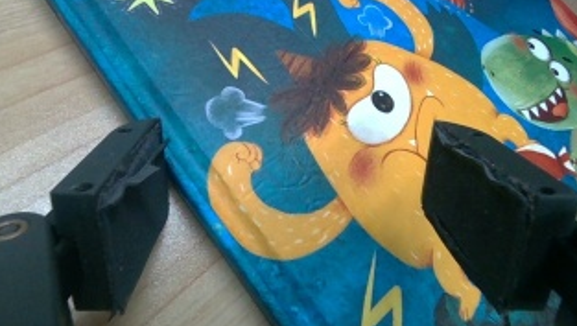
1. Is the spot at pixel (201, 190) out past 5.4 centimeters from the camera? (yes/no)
Yes.
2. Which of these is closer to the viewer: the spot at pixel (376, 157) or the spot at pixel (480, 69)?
The spot at pixel (376, 157).
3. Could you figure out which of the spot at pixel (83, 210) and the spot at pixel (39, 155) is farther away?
The spot at pixel (39, 155).
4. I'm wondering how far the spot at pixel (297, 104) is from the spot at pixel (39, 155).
6.9 centimeters.
